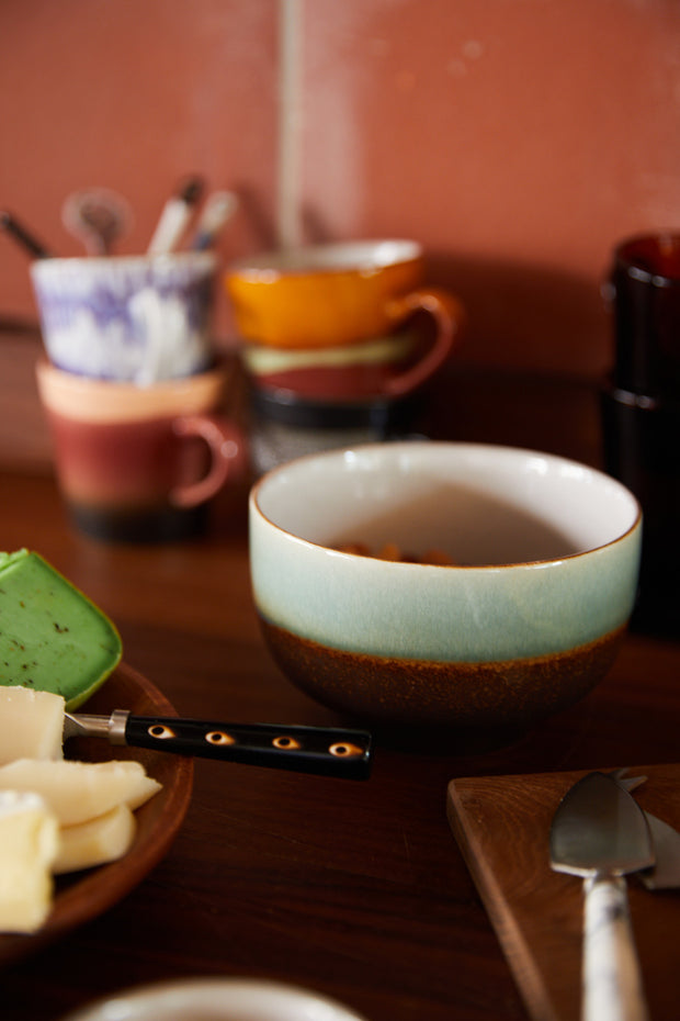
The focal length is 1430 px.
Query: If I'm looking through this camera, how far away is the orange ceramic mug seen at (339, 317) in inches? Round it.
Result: 29 in
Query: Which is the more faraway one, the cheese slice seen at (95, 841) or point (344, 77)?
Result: point (344, 77)
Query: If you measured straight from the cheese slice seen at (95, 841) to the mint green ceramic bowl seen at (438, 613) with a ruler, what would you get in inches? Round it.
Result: 6 in
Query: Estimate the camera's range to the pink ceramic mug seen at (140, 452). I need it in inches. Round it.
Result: 30 in
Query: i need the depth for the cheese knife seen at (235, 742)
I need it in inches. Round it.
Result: 20 in
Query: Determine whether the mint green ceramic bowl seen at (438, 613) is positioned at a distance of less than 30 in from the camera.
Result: yes
